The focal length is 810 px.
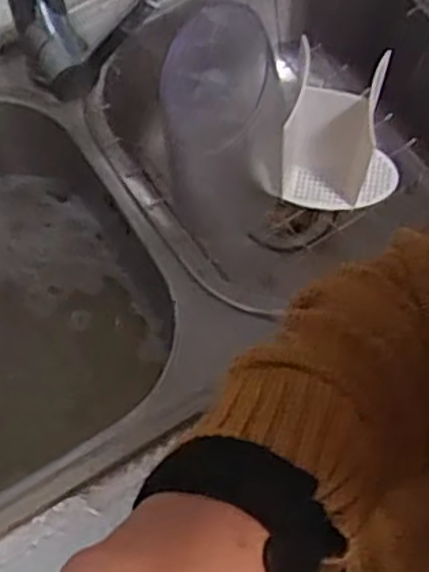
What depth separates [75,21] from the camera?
28.57 inches

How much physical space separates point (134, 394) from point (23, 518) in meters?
0.19

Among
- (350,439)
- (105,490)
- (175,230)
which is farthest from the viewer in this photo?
(175,230)

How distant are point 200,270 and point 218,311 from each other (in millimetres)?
43

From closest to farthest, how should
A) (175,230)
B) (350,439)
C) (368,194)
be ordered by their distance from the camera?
1. (350,439)
2. (175,230)
3. (368,194)

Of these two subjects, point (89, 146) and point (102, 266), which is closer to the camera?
point (89, 146)

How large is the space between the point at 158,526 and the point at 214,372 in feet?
1.17

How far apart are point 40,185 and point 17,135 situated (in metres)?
0.07

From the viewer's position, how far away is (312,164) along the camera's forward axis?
2.431 ft

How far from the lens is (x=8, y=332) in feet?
2.49

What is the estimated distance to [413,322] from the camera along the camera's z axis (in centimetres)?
31.2

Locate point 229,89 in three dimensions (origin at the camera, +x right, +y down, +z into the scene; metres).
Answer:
(0.011, -0.156, 0.662)

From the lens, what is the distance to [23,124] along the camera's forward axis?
2.441 feet

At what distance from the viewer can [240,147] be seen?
2.411 ft

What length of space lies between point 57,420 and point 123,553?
1.646ft

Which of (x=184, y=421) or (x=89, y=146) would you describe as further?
(x=89, y=146)

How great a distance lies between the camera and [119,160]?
694 mm

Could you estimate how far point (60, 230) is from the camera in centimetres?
79.5

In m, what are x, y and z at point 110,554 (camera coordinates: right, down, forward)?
(-0.031, 0.081, 0.237)

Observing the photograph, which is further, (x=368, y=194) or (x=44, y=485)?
(x=368, y=194)

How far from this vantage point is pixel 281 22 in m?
0.82

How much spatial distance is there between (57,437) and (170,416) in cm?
17.9

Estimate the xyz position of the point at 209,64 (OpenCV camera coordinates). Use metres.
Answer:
(-0.005, -0.172, 0.651)
